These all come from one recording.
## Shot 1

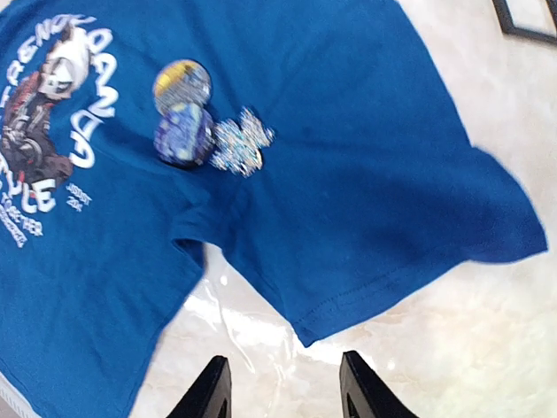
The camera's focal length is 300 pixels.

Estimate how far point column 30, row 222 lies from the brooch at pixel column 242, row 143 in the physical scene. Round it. 23 centimeters
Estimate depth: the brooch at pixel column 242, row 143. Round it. 19 centimeters
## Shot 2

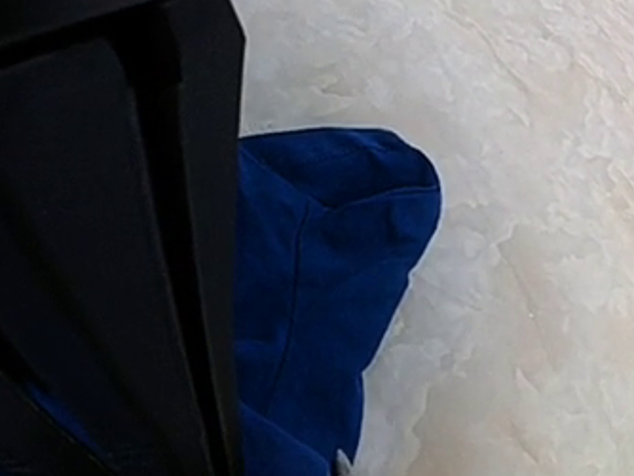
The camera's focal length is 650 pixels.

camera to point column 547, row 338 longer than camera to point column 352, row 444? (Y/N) Y
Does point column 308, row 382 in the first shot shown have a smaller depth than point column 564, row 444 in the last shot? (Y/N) Y
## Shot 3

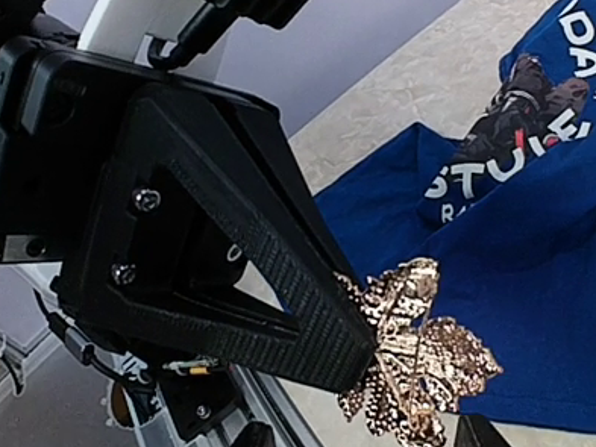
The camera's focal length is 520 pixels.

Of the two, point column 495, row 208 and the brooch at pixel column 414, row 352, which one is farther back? point column 495, row 208
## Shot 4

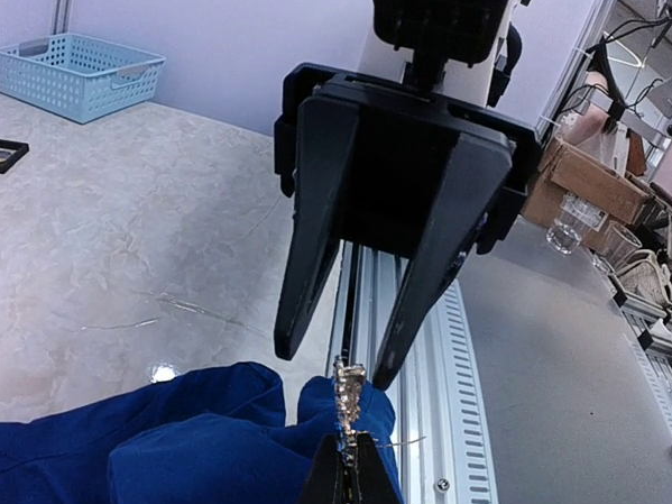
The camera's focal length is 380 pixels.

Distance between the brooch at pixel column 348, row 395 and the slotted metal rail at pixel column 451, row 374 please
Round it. 30 centimeters
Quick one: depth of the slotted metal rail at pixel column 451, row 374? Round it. 35 centimeters
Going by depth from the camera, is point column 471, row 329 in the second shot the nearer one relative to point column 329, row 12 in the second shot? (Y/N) Y
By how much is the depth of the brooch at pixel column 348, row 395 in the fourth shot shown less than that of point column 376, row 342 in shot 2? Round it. 12 centimeters
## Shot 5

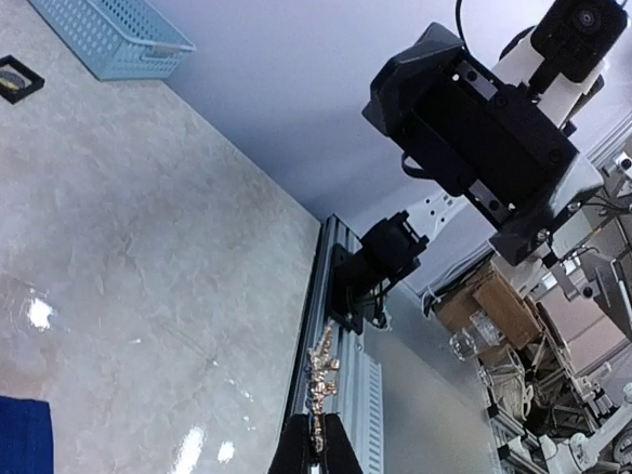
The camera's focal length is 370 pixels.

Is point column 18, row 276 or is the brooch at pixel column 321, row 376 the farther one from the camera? point column 18, row 276
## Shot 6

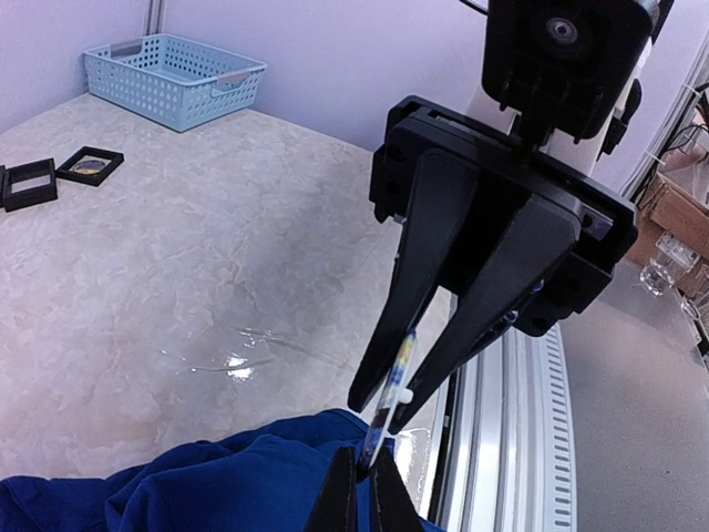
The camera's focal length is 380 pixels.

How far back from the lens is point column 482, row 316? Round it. 10 centimeters
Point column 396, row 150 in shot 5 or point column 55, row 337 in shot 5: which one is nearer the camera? point column 55, row 337 in shot 5
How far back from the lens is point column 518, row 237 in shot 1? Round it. 15 centimeters
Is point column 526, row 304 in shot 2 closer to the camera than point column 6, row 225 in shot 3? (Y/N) N
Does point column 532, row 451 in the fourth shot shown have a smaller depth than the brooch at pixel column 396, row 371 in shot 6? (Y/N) N
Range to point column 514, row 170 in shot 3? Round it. 36 centimeters
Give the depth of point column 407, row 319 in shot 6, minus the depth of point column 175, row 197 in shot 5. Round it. -34 centimeters
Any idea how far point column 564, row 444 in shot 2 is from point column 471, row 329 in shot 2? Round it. 6 centimeters
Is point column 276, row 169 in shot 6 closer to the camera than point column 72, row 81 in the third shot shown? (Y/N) N
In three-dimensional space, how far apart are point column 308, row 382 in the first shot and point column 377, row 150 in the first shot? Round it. 16 centimeters
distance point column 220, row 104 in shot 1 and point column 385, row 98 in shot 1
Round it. 11 centimeters
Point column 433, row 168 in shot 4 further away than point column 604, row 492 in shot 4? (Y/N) N
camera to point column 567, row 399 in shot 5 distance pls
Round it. 272 centimeters
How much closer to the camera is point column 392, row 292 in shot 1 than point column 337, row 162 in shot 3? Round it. 39 centimeters
